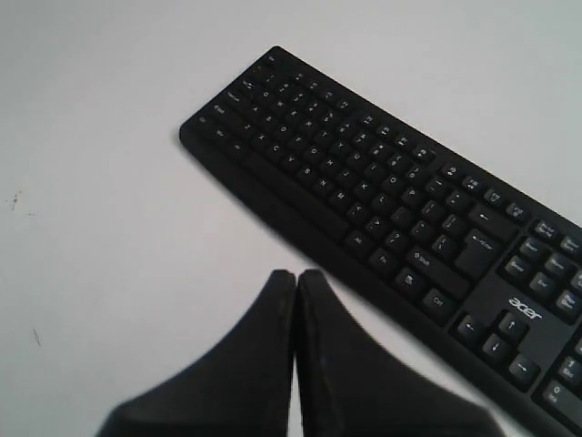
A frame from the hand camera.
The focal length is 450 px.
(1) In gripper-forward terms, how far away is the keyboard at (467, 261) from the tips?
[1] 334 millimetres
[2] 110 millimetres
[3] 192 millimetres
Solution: [3]
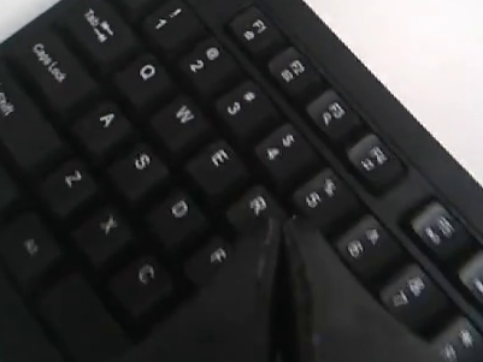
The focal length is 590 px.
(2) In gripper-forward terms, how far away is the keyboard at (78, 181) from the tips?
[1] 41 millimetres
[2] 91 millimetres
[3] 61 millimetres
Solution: [3]
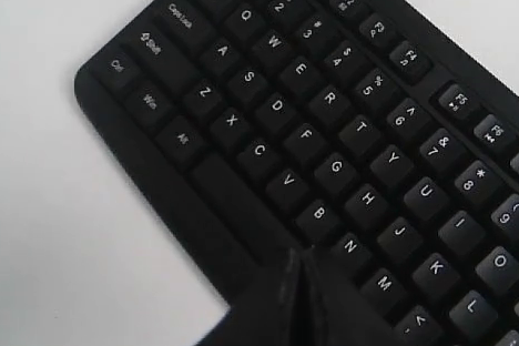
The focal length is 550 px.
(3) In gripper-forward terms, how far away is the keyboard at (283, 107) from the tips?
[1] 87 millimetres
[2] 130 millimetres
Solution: [2]
